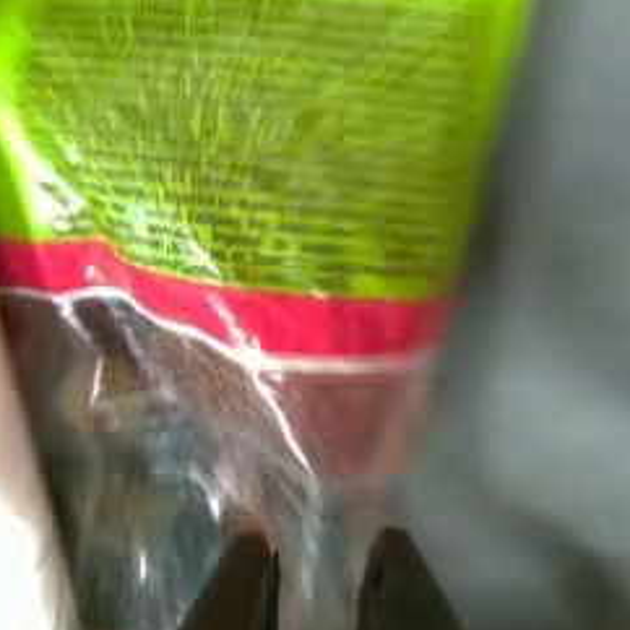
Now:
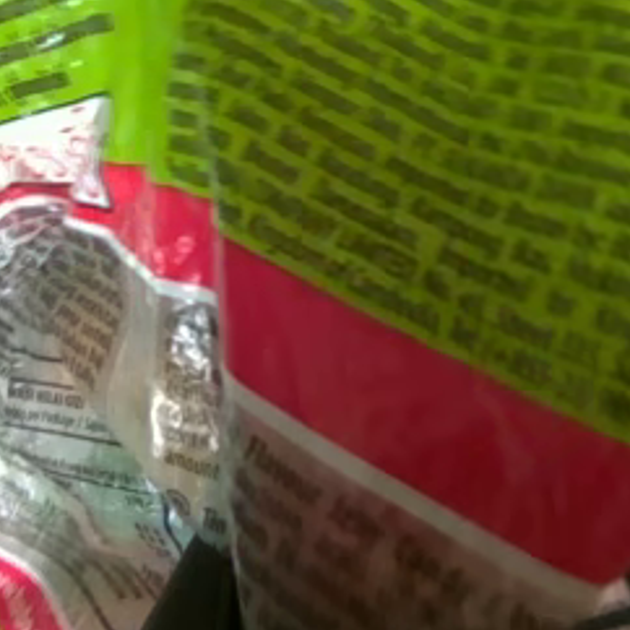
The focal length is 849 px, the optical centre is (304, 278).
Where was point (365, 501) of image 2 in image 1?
moved
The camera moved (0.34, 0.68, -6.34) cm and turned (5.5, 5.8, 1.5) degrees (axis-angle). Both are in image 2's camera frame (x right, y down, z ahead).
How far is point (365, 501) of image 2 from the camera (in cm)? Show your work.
Same point in image 1: it moved, so can't triangulate
Depth ≈ 7.3 cm
